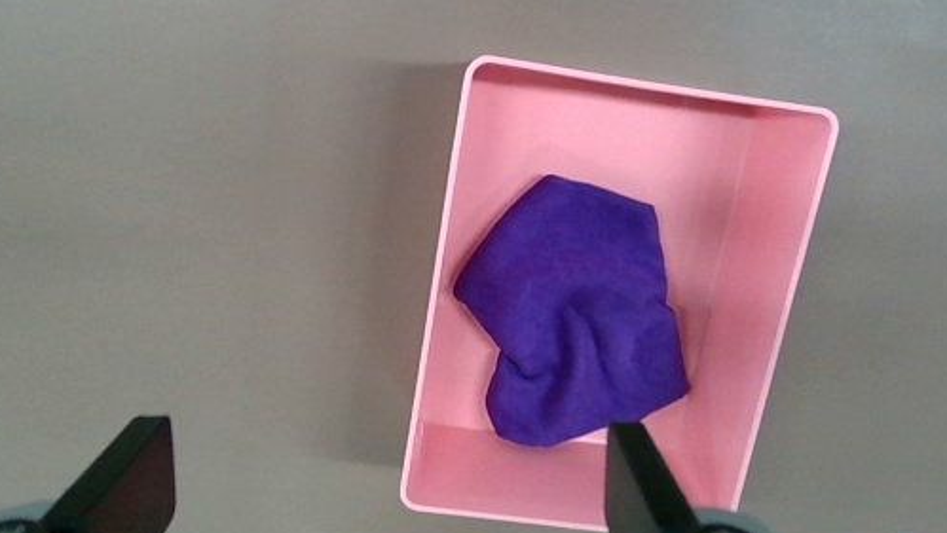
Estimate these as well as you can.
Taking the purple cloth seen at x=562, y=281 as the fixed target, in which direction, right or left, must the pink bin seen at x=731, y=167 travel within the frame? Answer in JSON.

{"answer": "left"}

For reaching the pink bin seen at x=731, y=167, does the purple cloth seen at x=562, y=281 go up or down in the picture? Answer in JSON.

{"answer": "up"}

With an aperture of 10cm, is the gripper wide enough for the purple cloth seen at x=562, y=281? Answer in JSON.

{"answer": false}

